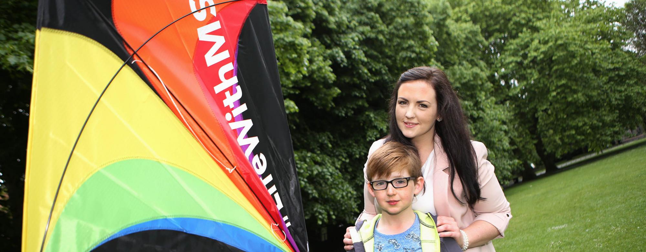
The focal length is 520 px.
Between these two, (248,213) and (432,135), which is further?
(432,135)

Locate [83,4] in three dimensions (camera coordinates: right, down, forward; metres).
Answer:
(-0.96, -0.49, 2.09)

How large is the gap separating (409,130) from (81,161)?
63.4 inches

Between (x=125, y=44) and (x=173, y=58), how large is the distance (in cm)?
24

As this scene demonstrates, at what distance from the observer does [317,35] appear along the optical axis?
15078mm

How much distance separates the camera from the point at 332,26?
569 inches

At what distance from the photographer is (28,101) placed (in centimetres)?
745

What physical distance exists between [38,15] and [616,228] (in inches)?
389

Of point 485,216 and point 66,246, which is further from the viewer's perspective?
point 485,216

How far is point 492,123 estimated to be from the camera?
22.3m

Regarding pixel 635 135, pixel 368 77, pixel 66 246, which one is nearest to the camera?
pixel 66 246

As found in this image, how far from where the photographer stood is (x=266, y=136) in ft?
8.95

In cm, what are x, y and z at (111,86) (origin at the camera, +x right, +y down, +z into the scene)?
(-86, -16, 213)

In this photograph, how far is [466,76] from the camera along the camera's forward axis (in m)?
21.5

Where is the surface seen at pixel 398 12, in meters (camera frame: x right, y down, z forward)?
(2.58, -3.87, 17.86)

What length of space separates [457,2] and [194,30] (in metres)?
31.1

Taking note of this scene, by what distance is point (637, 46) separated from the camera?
78.5 feet

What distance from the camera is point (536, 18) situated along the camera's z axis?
3102cm

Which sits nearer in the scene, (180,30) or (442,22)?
(180,30)

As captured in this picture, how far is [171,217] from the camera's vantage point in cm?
220

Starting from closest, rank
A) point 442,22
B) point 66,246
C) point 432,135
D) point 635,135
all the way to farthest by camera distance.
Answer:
point 66,246, point 432,135, point 442,22, point 635,135

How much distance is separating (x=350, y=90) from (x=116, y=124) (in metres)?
14.6

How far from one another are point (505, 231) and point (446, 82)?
11.3m
